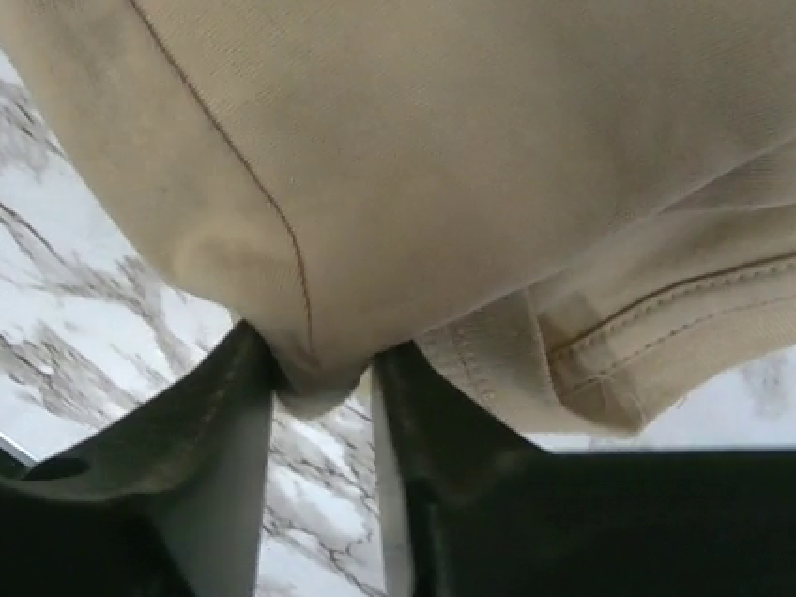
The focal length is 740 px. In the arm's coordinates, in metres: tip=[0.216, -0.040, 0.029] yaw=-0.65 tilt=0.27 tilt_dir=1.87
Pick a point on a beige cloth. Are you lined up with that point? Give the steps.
Beige cloth: pixel (543, 76)
Going straight down, the gripper lands at: (320, 326)
Error right in the picture: about 0.034 m
Error up in the picture: about 0.059 m
Picture right, in the arm's axes = (cos(yaw), sin(yaw)) = (cos(-0.65), sin(-0.65)) = (0.796, -0.605)
Picture up, in the arm's axes = (-sin(yaw), cos(yaw)) = (0.605, 0.796)
Move = error right * picture right + error up * picture up = 0.034 * (0.796, -0.605) + 0.059 * (0.605, 0.796) = (0.063, 0.026) m
New position = tip + move = (0.216, -0.040) + (0.063, 0.026) = (0.279, -0.014) m
Distance to move = sqrt(0.063^2 + 0.026^2) = 0.068 m
Lined up (within 0.02 m)? 0.068 >= 0.02, so no
